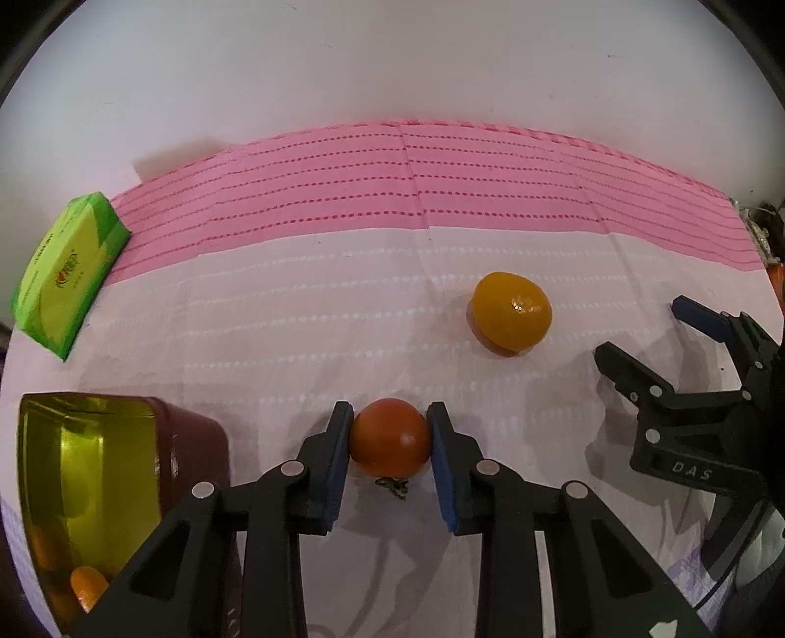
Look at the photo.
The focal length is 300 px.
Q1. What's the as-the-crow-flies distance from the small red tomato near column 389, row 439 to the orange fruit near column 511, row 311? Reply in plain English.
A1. I'd say 7.4 centimeters.

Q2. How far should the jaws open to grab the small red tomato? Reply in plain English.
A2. 3.1 centimeters, roughly.

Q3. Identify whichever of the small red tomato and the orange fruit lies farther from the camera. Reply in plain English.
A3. The more distant is the orange fruit.

